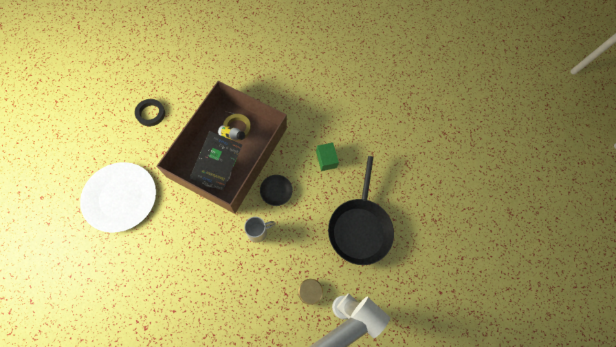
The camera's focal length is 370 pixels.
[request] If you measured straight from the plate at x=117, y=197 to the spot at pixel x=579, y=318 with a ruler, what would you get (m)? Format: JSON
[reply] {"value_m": 1.72}
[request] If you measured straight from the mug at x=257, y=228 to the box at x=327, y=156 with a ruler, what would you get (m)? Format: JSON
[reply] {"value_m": 0.37}
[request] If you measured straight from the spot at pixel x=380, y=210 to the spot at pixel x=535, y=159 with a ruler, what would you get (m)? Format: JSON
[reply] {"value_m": 0.71}
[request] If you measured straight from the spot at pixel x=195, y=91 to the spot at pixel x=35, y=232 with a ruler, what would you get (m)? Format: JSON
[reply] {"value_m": 0.77}
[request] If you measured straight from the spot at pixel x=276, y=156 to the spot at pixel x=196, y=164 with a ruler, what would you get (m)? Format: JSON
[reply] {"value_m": 0.31}
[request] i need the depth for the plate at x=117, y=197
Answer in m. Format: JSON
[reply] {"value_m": 1.35}
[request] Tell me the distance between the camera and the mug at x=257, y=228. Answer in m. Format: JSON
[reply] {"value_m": 1.34}
